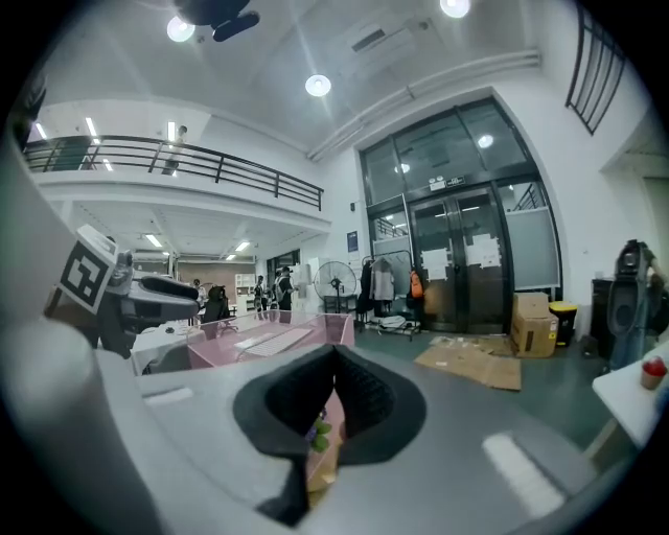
closest between the organizer at column 315, row 329 and point column 370, row 147 = organizer at column 315, row 329
